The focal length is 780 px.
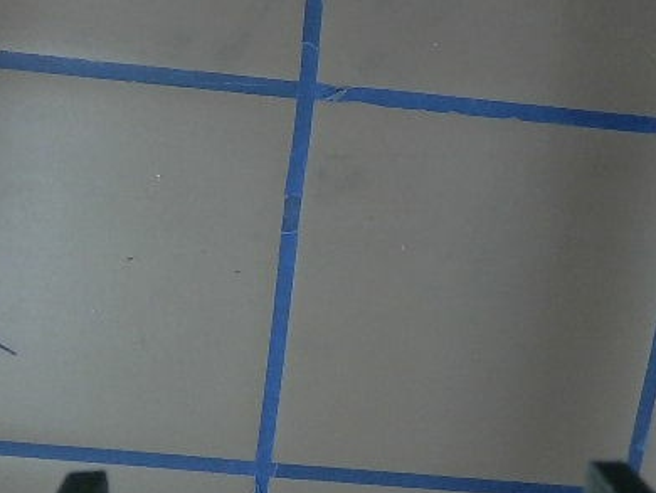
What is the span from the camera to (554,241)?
48.2cm

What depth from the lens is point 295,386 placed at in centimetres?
49.1

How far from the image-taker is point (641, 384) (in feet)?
1.68

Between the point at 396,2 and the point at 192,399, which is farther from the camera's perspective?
the point at 192,399

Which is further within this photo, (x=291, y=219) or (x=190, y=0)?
(x=291, y=219)

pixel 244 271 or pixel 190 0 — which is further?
pixel 244 271

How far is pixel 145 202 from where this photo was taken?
0.45m

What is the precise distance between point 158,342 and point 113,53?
17.5 cm

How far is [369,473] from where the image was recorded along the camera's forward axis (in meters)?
0.51

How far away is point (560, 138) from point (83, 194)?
0.926ft

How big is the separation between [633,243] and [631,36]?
0.405 feet

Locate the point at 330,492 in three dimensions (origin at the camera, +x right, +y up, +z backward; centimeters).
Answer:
(0.1, -15.7, -51.2)

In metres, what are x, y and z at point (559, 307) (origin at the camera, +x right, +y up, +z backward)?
(0.142, -0.037, -0.493)

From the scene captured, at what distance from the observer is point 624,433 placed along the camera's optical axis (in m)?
0.52

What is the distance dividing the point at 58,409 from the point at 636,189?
37.7 cm

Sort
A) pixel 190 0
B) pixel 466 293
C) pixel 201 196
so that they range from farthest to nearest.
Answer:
pixel 466 293
pixel 201 196
pixel 190 0

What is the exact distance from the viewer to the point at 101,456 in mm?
493

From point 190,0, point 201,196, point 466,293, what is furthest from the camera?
point 466,293

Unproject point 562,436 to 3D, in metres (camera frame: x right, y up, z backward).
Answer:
(0.149, -0.121, -0.516)

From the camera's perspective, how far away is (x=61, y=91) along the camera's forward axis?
434 mm

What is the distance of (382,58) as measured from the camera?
1.459 ft

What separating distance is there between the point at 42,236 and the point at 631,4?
0.37 meters

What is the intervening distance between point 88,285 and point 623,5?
351 mm
